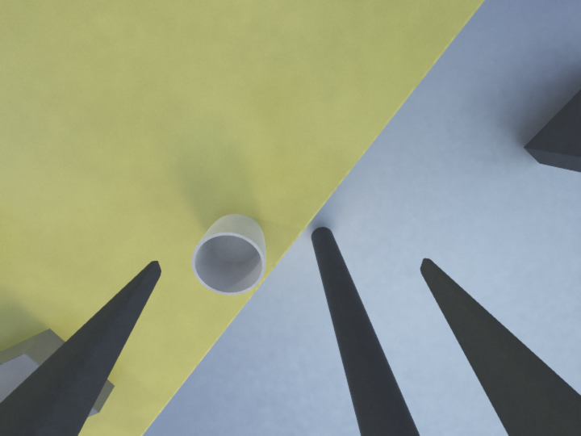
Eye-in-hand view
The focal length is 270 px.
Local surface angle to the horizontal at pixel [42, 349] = 90°
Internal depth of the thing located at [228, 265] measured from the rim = 3.0 centimetres
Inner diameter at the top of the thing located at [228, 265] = 3.8 centimetres
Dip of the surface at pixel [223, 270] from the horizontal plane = 85°
